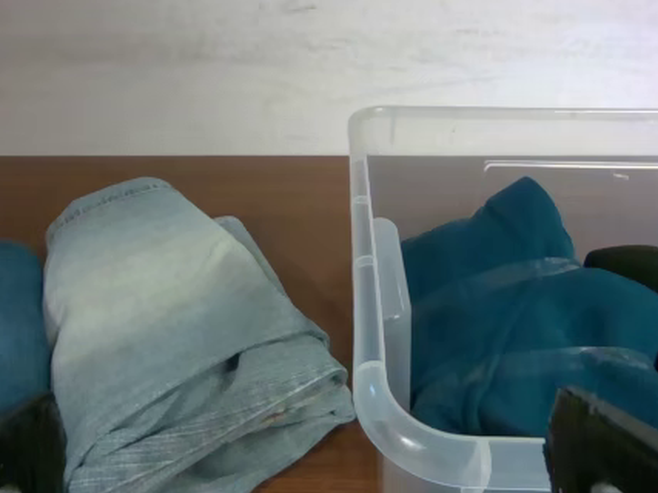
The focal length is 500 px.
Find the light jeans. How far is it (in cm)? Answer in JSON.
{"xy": [201, 378], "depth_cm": 26.0}
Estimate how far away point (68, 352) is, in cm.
28.7
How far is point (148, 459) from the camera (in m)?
0.234
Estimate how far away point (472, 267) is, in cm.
30.2
